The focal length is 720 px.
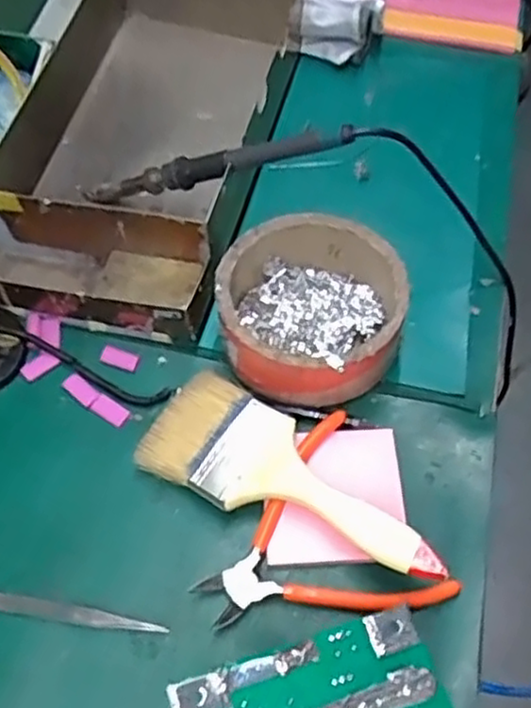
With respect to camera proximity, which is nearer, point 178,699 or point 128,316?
point 178,699

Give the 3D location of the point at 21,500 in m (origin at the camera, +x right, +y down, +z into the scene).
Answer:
(-0.153, 0.093, 0.452)

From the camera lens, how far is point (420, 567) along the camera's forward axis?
0.383 m

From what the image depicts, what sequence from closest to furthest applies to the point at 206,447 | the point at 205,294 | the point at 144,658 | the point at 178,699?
the point at 178,699 < the point at 144,658 < the point at 206,447 < the point at 205,294

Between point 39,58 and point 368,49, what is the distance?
0.286 meters

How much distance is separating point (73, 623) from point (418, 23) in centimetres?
58.5

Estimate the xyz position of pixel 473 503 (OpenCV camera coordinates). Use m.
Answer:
(0.131, 0.095, 0.437)

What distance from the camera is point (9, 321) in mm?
512

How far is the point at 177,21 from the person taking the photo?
25.65 inches

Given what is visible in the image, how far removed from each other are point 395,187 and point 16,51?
302 millimetres

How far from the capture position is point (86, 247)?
51.6 cm

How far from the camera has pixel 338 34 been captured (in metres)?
0.632

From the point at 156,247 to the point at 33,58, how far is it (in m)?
0.196

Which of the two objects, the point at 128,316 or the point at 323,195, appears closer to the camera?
the point at 128,316

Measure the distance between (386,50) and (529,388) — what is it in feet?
3.048

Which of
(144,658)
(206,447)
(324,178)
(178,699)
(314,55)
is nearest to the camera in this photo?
(178,699)

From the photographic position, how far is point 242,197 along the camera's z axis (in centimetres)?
54.1

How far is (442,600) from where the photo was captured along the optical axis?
40.2 cm

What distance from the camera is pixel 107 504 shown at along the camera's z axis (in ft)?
1.478

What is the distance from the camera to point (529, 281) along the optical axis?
4.789 ft

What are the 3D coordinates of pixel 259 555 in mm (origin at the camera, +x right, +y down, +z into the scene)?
(-3, 119, 412)

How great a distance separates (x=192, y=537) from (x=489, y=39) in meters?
0.525

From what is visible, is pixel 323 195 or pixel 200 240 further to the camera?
pixel 323 195
